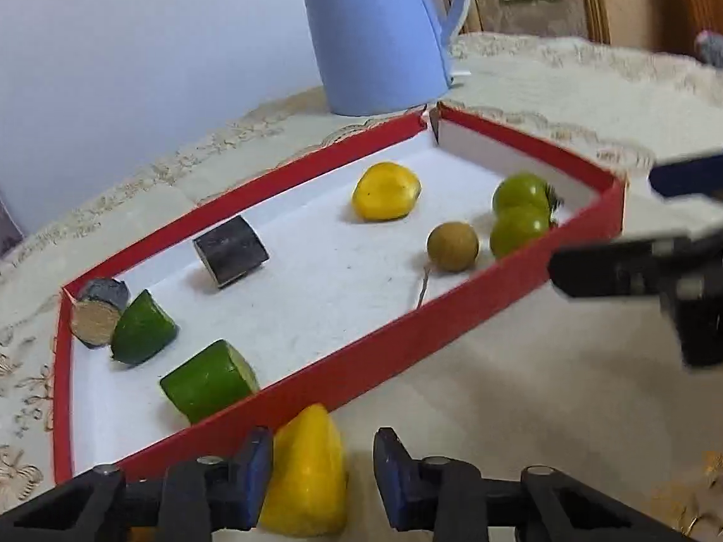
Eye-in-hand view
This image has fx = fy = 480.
To crop the blue kettle out of this picture while leaving the green fruit at (518, 225) in, which edge, left or right, should the crop come from?
(1) right (2) left
Answer: (2)
To centre the red-walled tray at (111, 411), which direction would be counterproductive to pan, right or left?
(1) left (2) right
Answer: (2)
If the true camera distance of the yellow fruit at (388, 188) were mistakenly recorded as the distance of the blue kettle, would the recorded value for the blue kettle be too high or too low?
(1) too high (2) too low
Answer: (2)
If this photo were turned upside down, would the yellow fruit at (388, 188) show up to the left or right of the green fruit at (518, 225)?
(1) right (2) left
Answer: (1)
Should the photographer's focus distance for the green fruit at (518, 225) be set farther or nearer compared with that for the blue kettle?
(1) farther (2) nearer
Answer: (2)
If this photo were printed and then turned round through a full circle, which side would the red-walled tray at (111, 411) be on, right or left?
(1) right (2) left
Answer: (2)
